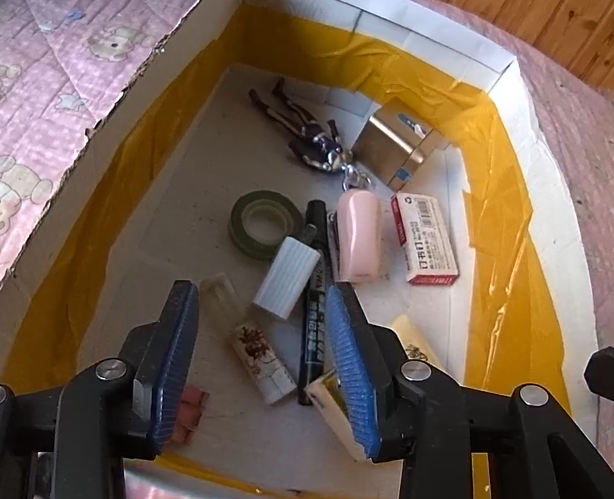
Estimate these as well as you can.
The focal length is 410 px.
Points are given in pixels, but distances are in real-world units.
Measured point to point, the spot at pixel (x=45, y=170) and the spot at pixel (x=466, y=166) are 0.333 meters apart.
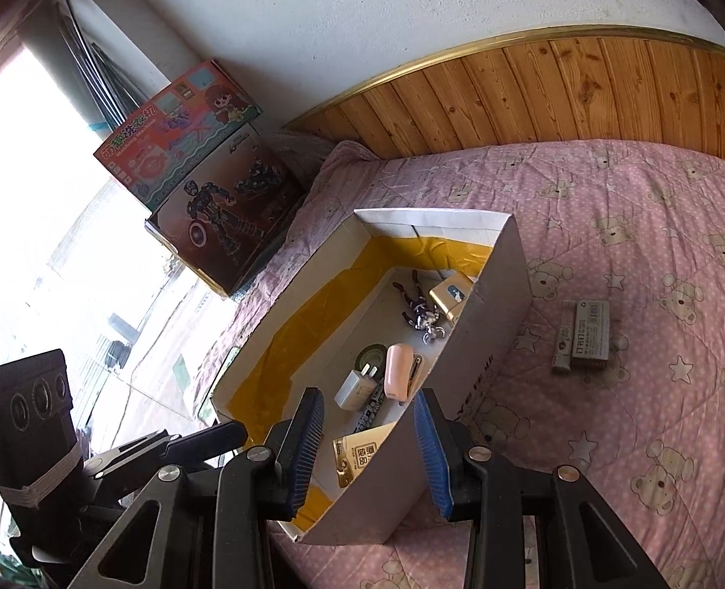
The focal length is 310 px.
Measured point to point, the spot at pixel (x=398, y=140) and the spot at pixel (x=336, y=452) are 0.715 meters apart.
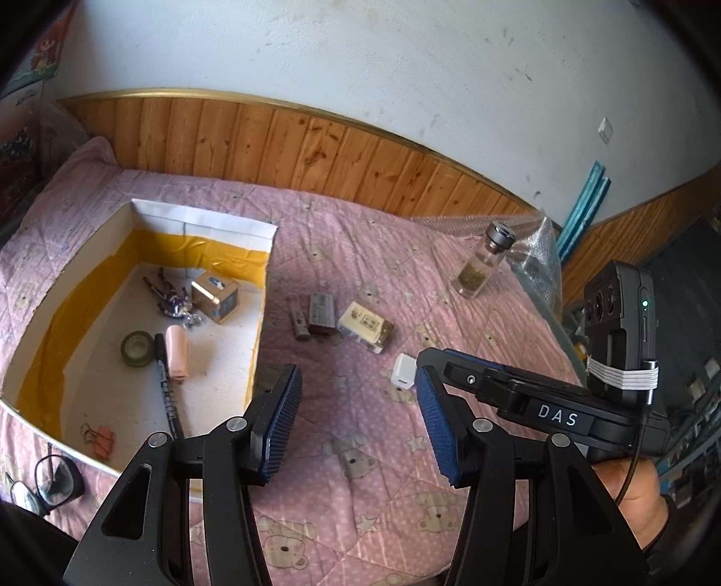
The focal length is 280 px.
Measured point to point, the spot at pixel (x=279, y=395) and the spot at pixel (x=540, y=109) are 0.992 meters apart.
